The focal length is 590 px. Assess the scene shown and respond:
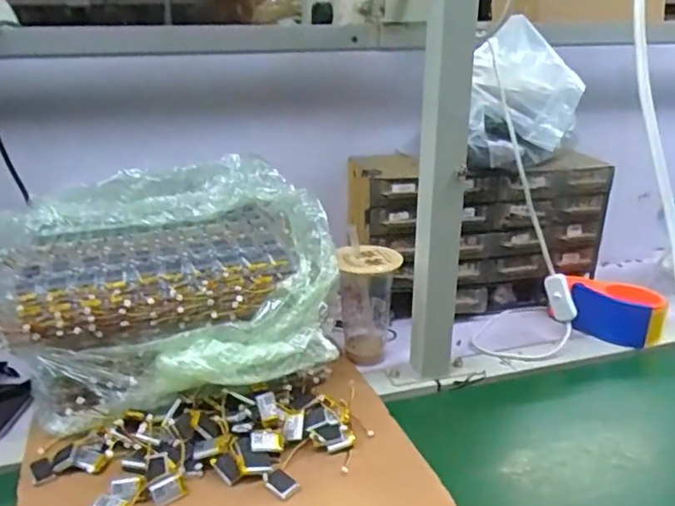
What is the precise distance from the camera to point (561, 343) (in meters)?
0.780

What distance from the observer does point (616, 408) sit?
67.9 centimetres

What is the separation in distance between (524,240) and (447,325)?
0.231 metres

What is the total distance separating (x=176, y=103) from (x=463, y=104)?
62.8 cm

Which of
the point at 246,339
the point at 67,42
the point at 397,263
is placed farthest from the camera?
the point at 67,42

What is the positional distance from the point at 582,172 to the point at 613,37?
0.382 m

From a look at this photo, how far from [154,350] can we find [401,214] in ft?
1.189

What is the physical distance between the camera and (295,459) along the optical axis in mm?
577

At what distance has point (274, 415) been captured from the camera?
1.993 feet

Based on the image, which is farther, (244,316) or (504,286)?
(504,286)

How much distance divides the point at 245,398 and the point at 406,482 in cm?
18.6

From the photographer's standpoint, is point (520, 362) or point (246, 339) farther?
point (520, 362)

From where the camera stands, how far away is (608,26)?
3.426ft

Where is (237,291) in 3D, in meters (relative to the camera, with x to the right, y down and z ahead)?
(-0.105, 0.040, 0.615)

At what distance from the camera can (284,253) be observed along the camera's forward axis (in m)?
0.665

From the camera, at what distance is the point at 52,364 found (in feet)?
1.868

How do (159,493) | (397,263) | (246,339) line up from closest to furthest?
(159,493), (246,339), (397,263)

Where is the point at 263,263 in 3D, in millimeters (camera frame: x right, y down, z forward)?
(-80, 11, 641)

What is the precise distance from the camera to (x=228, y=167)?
0.793 meters

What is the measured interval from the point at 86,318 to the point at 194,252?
14.0 centimetres

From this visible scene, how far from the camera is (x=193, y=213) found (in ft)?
2.492

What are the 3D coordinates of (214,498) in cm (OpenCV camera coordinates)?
(-11.2, 22.4, 53.9)

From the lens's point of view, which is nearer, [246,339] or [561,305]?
[246,339]
